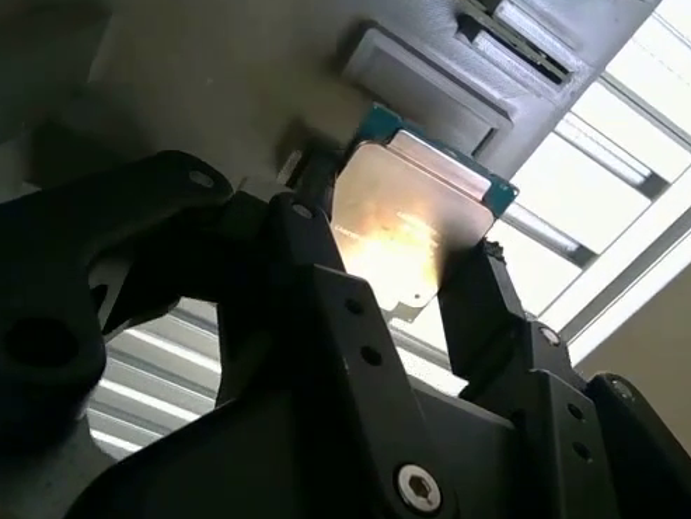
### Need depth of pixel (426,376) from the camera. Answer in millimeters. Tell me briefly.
The camera is separated from pixel (426,376) by 271 mm.

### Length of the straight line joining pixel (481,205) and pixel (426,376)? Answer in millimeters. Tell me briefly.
The distance from pixel (481,205) to pixel (426,376) is 150 mm.

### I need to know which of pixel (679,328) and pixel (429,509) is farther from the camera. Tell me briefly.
Checking pixel (679,328) against pixel (429,509), the farther from the camera turns out to be pixel (679,328).

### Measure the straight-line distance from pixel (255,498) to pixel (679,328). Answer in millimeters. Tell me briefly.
As the crow flies, pixel (255,498) to pixel (679,328) is 496 mm.

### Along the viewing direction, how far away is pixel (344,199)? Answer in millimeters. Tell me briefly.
Pixel (344,199) has a depth from the camera of 138 mm.

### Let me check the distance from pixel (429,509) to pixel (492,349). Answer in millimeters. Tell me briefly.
The distance separating pixel (429,509) and pixel (492,349) is roughly 69 mm.

